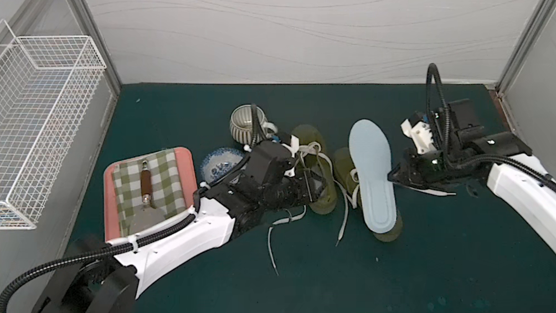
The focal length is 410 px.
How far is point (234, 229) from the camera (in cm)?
60.2
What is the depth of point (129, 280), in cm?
43.6
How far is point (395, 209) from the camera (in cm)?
80.4
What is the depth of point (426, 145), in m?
0.77
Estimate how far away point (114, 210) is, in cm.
97.3
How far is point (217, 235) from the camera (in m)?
0.59
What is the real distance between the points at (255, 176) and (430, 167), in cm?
30.8
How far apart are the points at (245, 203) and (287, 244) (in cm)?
32.0
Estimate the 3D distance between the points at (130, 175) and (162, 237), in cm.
58.4
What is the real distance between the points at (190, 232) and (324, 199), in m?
0.44
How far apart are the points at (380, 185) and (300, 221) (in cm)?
23.2
